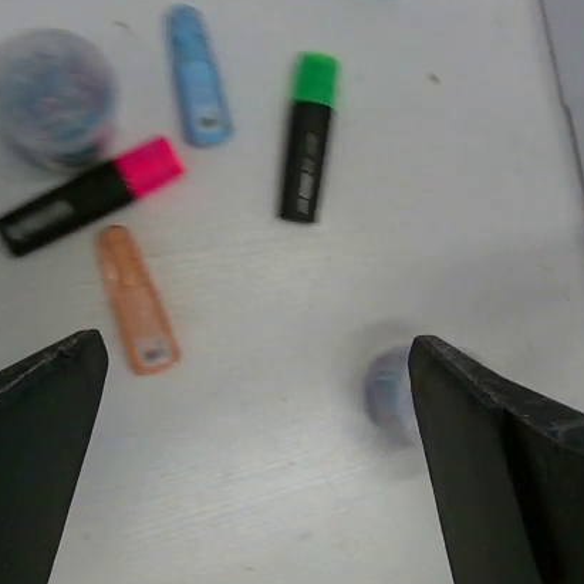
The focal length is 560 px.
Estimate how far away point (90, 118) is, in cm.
27.3
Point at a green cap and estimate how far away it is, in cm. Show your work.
Pixel: (318, 68)
Opposite edges: (313, 102), (320, 54)
Apparent size = sqrt((320 - 313)^2 + (102 - 54)^2) = 49 px
Real size: about 3.1 cm
Distance = focal length * real size / apparent size = 560 * 3.1 / 49 = 35.4 cm
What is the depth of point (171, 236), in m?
0.33
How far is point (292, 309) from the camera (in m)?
0.34
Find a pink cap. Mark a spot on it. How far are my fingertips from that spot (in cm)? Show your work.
Where the fingertips would meet: pixel (254, 346), depth: about 14.9 cm
Pink cap: pixel (151, 165), depth: about 31.1 cm
Forward = object depth - fingertip depth = 31.1 - 14.9 = 16.2 cm
Right of the fingertips: about -6.4 cm
Down from the fingertips: about -8.3 cm
Distance = sqrt(forward^2 + right^2 + down^2) = sqrt(16.2^2 + (-6.4)^2 + (-8.3)^2) = 19.3 cm
